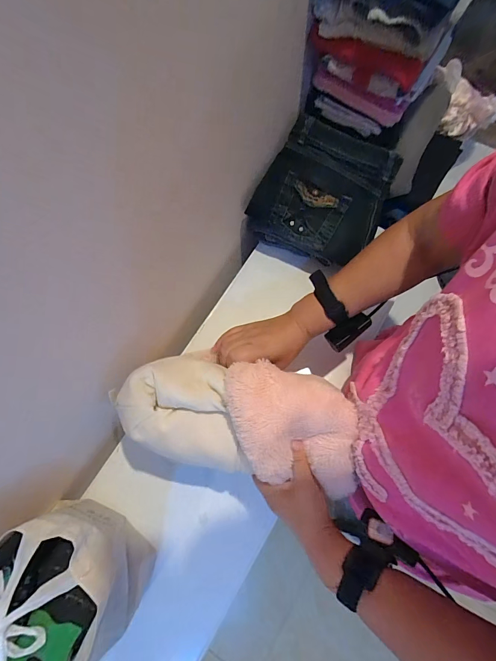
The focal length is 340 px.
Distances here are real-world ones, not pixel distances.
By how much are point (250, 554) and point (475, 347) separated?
512 millimetres

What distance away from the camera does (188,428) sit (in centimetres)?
46.4

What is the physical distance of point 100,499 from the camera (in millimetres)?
595

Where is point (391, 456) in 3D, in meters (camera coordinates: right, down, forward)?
(0.147, 0.129, 0.347)

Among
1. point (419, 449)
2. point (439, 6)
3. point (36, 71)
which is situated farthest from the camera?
point (439, 6)

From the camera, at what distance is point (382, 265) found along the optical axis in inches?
17.62

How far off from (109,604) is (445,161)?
0.923 m

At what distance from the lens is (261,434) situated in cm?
41.4

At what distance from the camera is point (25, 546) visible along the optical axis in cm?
37.9

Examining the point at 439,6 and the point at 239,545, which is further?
the point at 239,545

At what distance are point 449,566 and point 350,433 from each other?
155mm

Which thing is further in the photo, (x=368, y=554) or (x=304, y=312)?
(x=304, y=312)

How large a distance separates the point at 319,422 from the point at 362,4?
22.19 inches

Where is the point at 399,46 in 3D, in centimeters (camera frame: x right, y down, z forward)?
(20.9, -39.2, 46.7)

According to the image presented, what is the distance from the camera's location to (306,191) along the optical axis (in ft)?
2.028

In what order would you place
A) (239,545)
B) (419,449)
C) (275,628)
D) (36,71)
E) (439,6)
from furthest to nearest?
(275,628), (239,545), (439,6), (36,71), (419,449)

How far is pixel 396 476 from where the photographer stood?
13.29 inches

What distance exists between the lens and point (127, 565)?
0.450m

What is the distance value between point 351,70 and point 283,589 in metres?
1.425

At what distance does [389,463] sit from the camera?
35.0 centimetres

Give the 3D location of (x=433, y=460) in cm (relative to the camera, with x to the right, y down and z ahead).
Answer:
(16.4, 11.5, 30.0)

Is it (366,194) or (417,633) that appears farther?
(366,194)

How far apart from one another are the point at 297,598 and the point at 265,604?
11.0 cm
